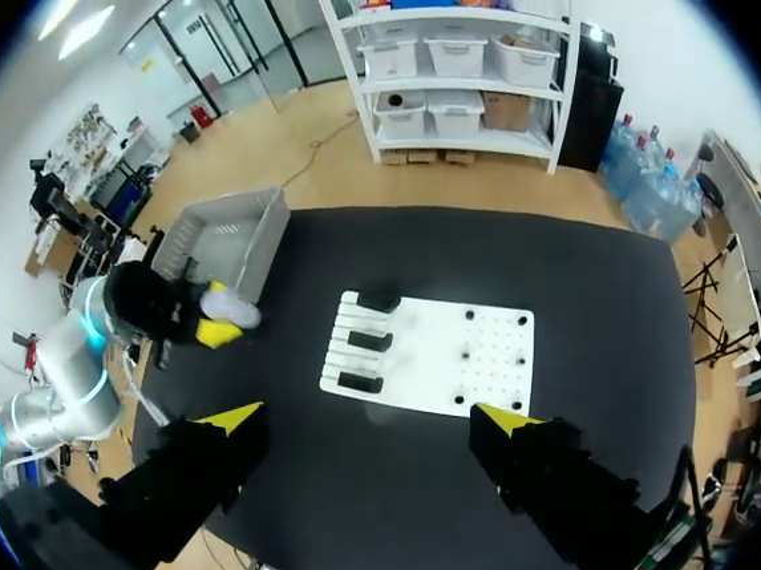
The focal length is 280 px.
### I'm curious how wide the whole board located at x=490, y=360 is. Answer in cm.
The whole board located at x=490, y=360: about 16.0 cm.

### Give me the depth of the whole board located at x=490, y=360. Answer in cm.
The whole board located at x=490, y=360 sits about 35.9 cm away.

